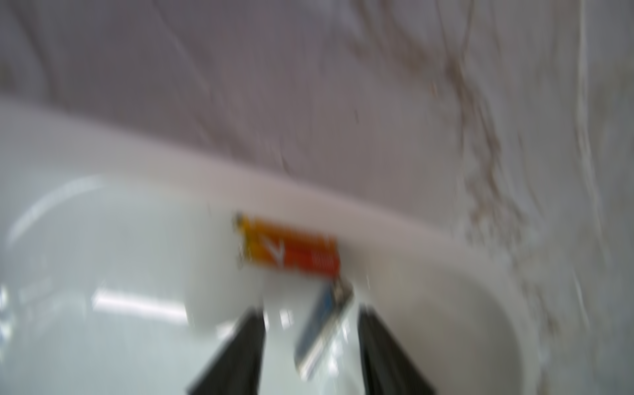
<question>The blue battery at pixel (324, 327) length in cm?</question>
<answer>close to 4.8 cm</answer>
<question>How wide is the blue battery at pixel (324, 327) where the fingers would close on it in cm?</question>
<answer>It's about 1.2 cm across.</answer>
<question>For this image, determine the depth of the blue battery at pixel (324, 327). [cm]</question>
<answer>Close to 10.9 cm.</answer>
